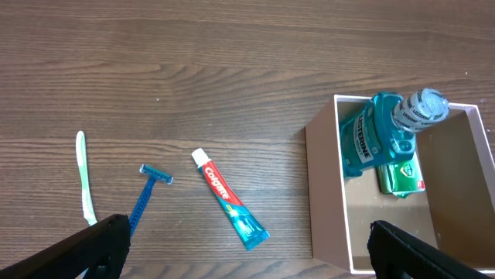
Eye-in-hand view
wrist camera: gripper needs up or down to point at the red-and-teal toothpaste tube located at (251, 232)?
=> Down
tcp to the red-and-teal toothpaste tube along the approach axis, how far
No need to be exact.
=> 163mm
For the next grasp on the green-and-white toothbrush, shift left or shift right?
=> Left
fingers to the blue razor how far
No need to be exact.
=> 250mm
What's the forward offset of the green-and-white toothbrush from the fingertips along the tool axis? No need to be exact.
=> 163mm
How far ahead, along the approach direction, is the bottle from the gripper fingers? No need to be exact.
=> 156mm
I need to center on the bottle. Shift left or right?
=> Right
